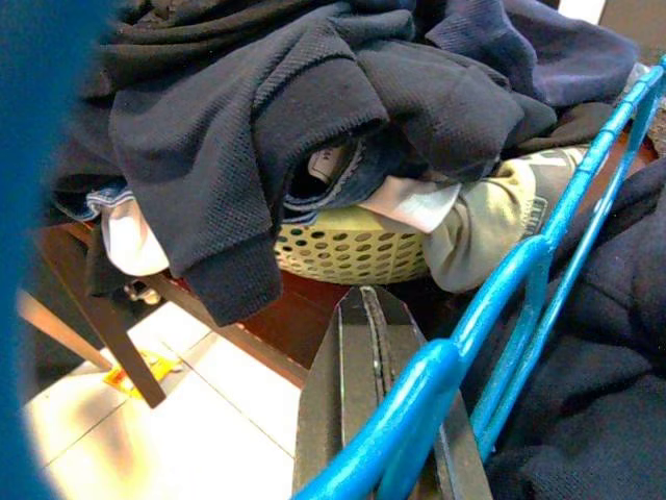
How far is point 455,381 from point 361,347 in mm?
19

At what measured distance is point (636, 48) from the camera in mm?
241

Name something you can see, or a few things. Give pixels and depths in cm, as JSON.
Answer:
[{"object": "pale perforated basket", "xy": [364, 245], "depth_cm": 21.6}]

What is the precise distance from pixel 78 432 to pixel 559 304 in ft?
3.54

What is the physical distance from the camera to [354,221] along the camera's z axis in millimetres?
177

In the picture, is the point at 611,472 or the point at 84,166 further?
the point at 84,166

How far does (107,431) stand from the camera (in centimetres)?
92.2

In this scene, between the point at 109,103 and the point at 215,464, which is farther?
the point at 215,464

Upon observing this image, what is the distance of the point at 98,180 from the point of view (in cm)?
21.2

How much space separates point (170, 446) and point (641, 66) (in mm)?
976

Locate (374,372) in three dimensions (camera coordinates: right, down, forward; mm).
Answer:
(7, 22, 74)

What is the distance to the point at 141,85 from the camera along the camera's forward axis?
0.17 meters

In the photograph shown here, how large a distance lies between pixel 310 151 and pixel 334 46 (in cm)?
3.0

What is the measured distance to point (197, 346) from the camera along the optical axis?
43.16 inches

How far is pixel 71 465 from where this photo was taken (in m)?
0.87

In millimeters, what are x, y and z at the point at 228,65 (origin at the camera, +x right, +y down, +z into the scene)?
(-38, -65, 153)

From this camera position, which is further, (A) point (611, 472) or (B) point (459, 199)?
(B) point (459, 199)

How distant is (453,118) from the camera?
11.3 centimetres
